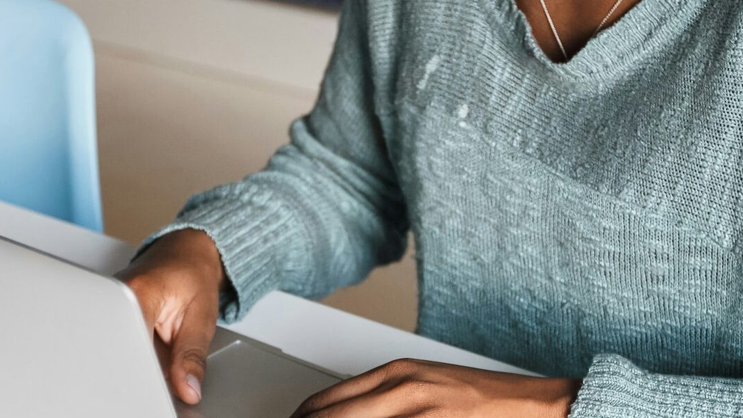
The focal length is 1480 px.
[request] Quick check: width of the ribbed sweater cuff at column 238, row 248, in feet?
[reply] 0.3
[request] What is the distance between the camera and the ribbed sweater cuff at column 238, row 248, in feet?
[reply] 4.1
